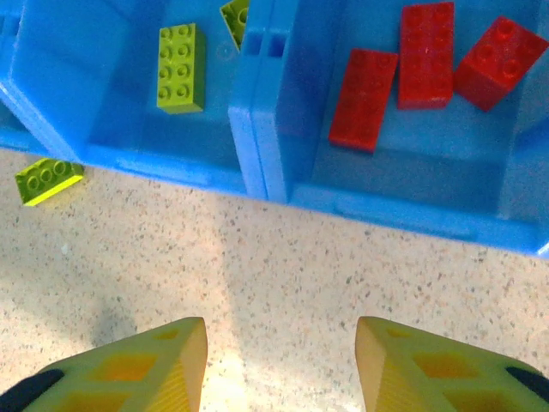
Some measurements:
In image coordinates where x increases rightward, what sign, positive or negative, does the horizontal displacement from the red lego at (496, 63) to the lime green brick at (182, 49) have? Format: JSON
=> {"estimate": "negative"}
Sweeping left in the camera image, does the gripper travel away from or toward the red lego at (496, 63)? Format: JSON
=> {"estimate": "away from"}
